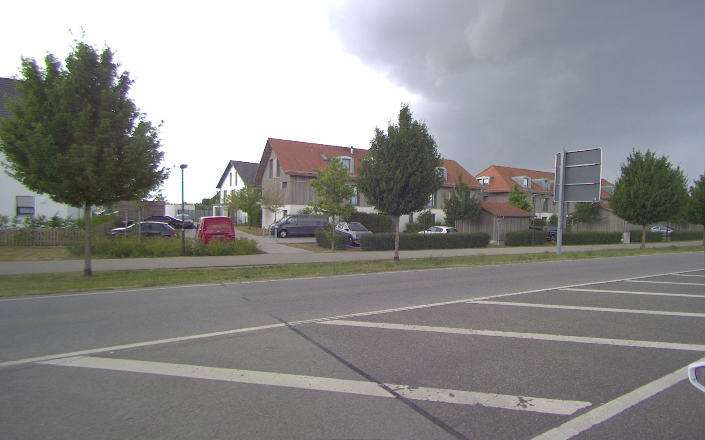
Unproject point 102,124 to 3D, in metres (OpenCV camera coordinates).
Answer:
(-6.76, -2.52, 9.67)

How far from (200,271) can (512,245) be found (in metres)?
22.3

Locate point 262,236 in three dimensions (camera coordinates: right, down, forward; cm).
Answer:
(-732, 103, 2858)

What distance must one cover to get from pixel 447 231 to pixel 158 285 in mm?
21387

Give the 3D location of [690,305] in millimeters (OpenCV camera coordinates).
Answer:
(6151, 1472, 6629)

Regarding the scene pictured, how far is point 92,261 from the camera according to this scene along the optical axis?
13.7 metres

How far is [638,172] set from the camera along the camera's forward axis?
90.8ft

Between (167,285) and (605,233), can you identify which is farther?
(605,233)

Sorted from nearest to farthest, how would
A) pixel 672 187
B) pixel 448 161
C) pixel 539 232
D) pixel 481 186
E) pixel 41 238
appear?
pixel 41 238
pixel 672 187
pixel 539 232
pixel 448 161
pixel 481 186

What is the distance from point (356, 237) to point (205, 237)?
10201 millimetres

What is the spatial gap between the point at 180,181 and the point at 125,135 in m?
6.38

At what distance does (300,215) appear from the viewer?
31765 mm

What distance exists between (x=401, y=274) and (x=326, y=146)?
3485 cm

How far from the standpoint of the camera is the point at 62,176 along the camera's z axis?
9651 mm

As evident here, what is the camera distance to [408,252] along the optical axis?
806 inches

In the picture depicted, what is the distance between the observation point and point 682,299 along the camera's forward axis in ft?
23.4

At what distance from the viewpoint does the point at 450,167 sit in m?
50.9

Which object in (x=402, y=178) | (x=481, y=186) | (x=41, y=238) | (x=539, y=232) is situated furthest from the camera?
(x=481, y=186)

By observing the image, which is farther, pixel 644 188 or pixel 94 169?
pixel 644 188

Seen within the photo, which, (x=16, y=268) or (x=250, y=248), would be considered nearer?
(x=16, y=268)

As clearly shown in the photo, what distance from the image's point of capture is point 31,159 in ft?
31.2

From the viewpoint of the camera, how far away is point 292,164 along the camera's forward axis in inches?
1448

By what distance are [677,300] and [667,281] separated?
9.31ft
